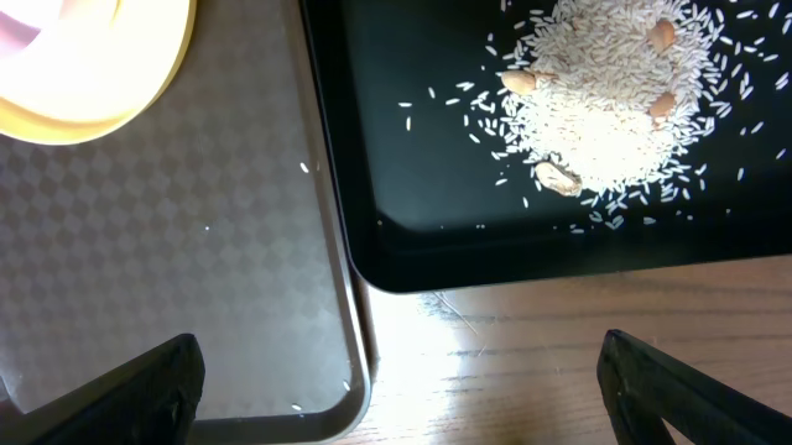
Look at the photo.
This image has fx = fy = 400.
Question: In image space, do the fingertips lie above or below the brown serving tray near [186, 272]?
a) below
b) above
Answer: a

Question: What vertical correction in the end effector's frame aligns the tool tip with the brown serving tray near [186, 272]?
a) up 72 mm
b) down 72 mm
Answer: b

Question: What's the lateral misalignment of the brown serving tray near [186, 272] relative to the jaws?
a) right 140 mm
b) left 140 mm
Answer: b

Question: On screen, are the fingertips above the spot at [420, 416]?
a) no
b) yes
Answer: b

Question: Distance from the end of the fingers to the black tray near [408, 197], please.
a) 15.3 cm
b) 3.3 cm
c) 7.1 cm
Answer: a

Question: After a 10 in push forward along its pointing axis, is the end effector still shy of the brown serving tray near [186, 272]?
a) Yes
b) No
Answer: b

